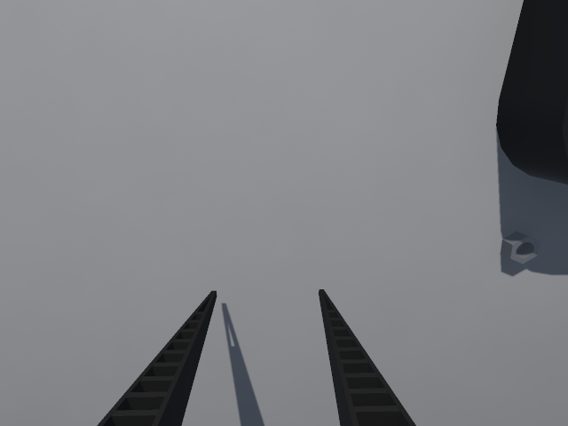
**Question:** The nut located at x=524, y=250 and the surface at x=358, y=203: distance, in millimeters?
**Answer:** My estimate is 110mm.

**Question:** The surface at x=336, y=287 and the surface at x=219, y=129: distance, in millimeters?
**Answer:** My estimate is 122mm.

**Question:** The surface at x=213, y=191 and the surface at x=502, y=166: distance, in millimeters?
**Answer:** My estimate is 167mm.

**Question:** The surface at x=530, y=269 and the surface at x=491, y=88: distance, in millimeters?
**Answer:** My estimate is 120mm.

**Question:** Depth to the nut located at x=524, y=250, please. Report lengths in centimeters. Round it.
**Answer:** The depth is 18cm.

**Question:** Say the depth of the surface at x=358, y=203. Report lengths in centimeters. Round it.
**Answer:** The camera is 17cm from the surface at x=358, y=203.

